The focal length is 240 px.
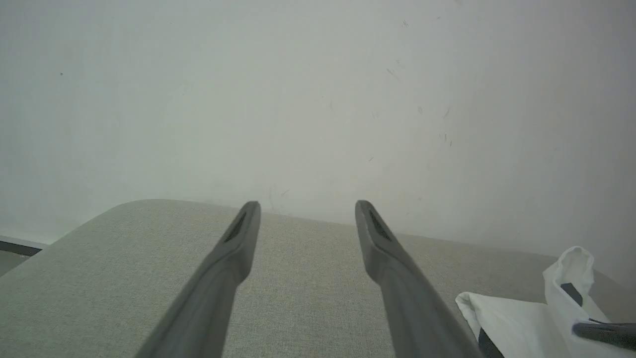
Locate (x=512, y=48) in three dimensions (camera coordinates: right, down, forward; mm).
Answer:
(423, -267, 507)

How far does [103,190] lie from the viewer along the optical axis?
0.643 m

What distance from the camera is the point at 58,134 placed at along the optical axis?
0.585 meters

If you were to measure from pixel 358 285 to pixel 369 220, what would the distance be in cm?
27.5

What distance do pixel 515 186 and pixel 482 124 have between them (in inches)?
8.14

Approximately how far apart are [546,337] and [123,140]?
0.861 m

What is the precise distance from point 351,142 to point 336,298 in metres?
0.368

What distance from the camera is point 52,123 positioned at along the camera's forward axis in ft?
1.885

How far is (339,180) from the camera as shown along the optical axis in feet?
2.032

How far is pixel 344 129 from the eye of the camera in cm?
57.3

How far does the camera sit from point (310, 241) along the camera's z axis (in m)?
0.415

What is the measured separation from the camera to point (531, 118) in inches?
22.01

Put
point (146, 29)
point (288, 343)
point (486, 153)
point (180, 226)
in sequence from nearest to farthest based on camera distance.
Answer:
point (288, 343)
point (180, 226)
point (146, 29)
point (486, 153)

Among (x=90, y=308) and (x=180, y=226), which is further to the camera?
(x=180, y=226)

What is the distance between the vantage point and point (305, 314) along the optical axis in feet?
0.889

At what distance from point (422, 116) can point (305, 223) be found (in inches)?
14.20

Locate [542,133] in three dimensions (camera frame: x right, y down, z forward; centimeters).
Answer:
(55.0, -9.6, 57.2)

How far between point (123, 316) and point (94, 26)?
1.989ft

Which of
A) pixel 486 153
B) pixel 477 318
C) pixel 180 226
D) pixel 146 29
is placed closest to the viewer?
pixel 477 318

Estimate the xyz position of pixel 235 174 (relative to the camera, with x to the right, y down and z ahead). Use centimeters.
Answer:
(-20.8, 0.5, 62.0)

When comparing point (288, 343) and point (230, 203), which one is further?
point (230, 203)

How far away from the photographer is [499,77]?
528 millimetres

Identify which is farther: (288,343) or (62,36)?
(62,36)
